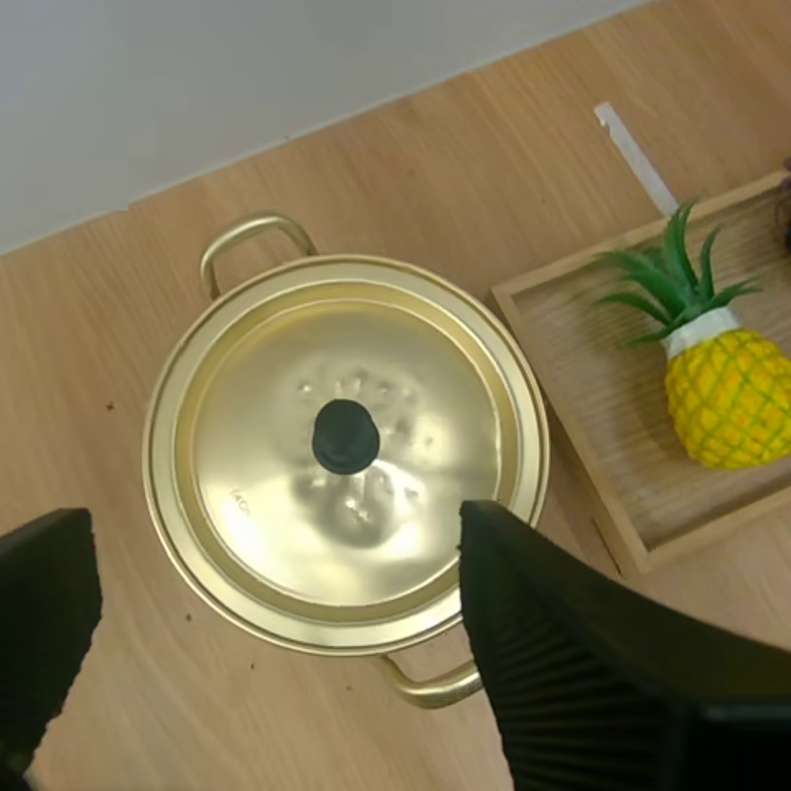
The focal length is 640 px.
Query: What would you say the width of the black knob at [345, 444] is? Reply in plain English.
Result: The black knob at [345, 444] is roughly 2.5 centimeters across.
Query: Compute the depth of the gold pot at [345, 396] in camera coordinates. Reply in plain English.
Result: From the viewpoint of this photo, the gold pot at [345, 396] is 27.4 centimeters away.
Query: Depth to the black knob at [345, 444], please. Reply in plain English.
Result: The camera sees the black knob at [345, 444] at a depth of 24.5 centimeters.
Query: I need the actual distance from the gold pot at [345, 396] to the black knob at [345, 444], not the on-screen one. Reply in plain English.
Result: Measured point to point, the gold pot at [345, 396] and the black knob at [345, 444] are 3.4 centimeters apart.
